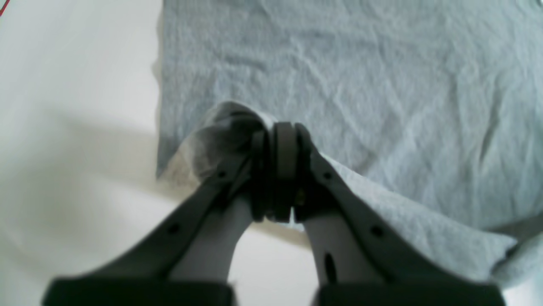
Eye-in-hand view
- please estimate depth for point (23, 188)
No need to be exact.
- ~8 inches.
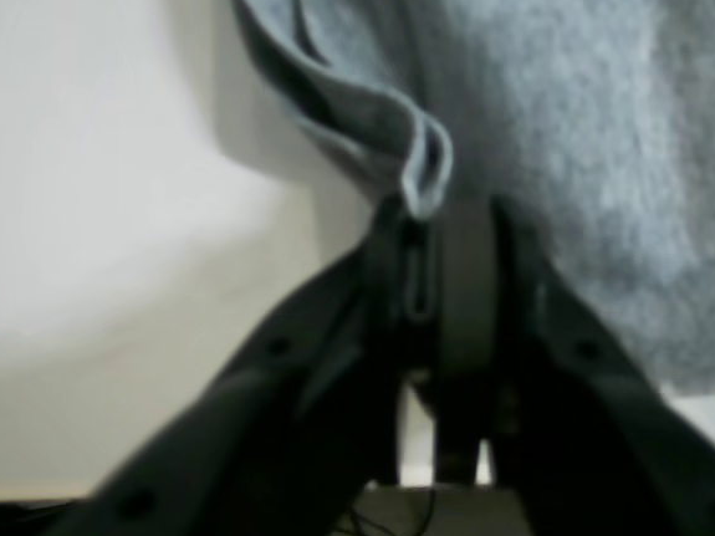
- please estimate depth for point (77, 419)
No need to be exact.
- ~6 inches.
